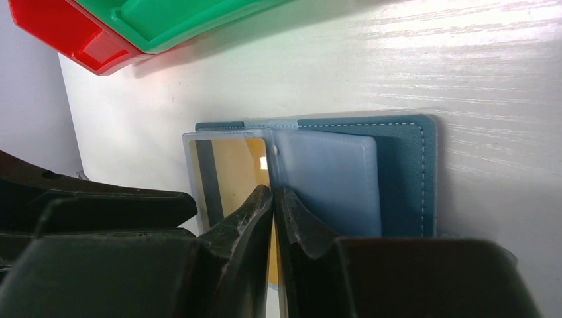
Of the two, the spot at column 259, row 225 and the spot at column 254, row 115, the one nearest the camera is the spot at column 259, row 225.
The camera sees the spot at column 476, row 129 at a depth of 0.09 m.
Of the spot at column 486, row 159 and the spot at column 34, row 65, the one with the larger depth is the spot at column 34, row 65.
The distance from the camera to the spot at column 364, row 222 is 0.11 m.
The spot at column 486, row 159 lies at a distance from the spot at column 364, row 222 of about 0.05 m.
